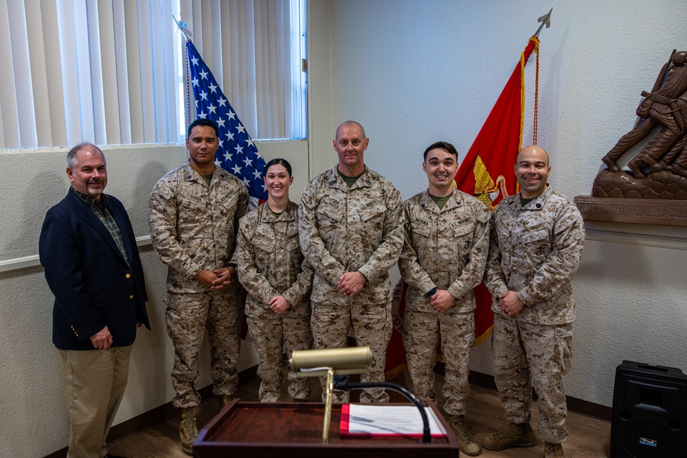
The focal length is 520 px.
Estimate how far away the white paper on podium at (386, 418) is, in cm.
142.4
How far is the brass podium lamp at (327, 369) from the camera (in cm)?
126.9
